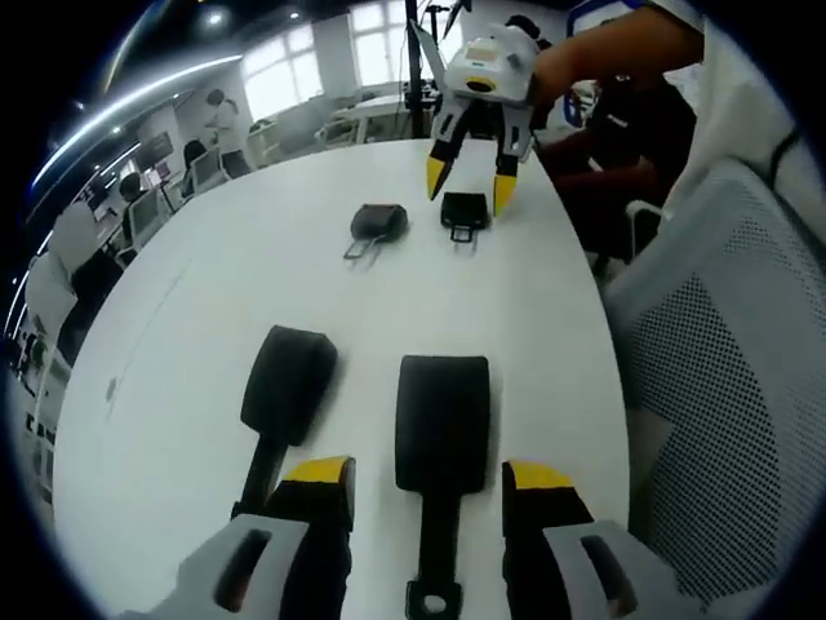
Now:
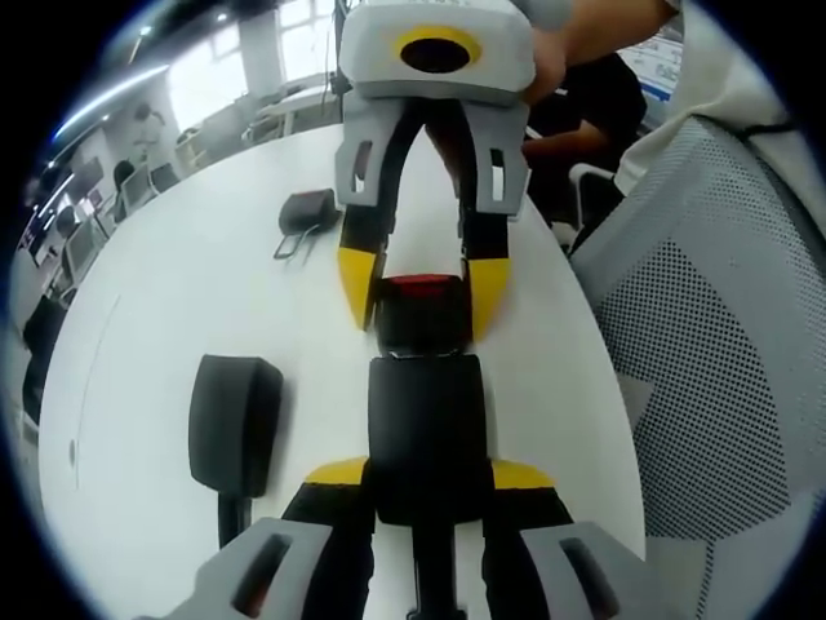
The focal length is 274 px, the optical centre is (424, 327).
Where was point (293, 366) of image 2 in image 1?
[348, 346]
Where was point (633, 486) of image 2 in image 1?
[625, 504]
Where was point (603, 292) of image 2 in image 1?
[629, 321]
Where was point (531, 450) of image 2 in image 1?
[536, 448]
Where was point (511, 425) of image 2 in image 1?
[523, 424]
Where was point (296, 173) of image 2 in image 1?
[368, 183]
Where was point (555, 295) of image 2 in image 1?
[584, 319]
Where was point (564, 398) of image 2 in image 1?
[575, 410]
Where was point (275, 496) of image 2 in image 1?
[309, 449]
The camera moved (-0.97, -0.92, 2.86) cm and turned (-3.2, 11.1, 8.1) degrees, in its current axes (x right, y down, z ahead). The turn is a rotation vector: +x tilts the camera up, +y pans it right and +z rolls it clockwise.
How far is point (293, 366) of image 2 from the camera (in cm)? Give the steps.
Match in image 1: (348, 346)
Lens distortion: too large to triangulate
Estimated depth ~ 14.9 cm
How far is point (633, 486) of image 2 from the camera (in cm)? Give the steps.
Match in image 1: (625, 504)
Lens distortion: too large to triangulate
Estimated depth ~ 10.4 cm
